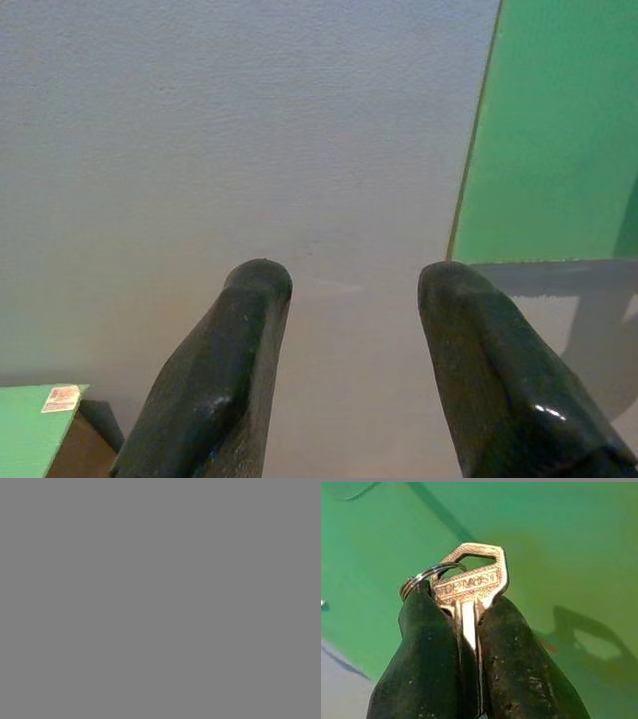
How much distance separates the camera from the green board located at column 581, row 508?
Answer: 11.3 centimeters
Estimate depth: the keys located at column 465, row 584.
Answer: 10.4 centimeters
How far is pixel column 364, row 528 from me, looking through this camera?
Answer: 13.1 centimeters
